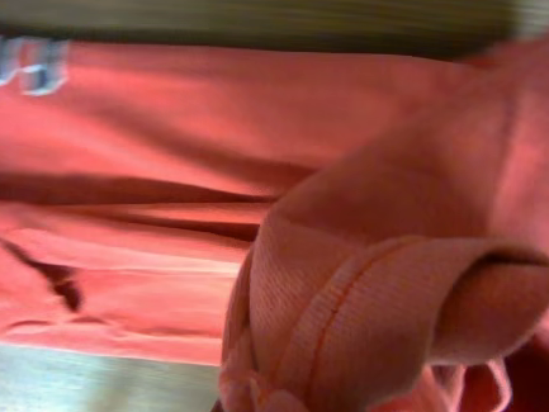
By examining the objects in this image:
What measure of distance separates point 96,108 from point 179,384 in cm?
18.8

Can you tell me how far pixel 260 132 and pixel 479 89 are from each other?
0.089m

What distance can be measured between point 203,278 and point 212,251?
0.023 meters

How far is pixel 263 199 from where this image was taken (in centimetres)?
19.1

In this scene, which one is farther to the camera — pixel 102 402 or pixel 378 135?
pixel 102 402

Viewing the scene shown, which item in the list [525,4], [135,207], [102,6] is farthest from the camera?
[135,207]

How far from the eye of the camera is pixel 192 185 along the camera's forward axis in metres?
0.194

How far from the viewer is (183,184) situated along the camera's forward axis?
0.194 metres

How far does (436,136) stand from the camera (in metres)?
0.157

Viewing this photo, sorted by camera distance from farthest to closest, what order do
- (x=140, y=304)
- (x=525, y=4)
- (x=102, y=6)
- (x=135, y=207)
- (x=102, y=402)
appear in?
(x=102, y=402) > (x=140, y=304) > (x=135, y=207) > (x=102, y=6) > (x=525, y=4)

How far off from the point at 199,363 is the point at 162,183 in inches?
4.76

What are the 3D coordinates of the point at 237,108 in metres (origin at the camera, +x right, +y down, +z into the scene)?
(-0.015, -0.041, 0.175)

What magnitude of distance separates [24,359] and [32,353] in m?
0.012

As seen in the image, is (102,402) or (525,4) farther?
(102,402)

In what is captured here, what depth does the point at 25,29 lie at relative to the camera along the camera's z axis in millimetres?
176

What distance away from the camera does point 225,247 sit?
0.647 feet

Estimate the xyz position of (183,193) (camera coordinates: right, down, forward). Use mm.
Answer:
(-43, -6, 196)

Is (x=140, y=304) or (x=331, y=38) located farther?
(x=140, y=304)

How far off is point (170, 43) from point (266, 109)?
0.047 metres

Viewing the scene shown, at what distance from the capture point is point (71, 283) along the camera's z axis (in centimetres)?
23.0

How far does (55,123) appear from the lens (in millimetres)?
188

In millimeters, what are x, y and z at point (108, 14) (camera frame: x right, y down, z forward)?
(-67, -77, 168)

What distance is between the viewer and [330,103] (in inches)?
6.70
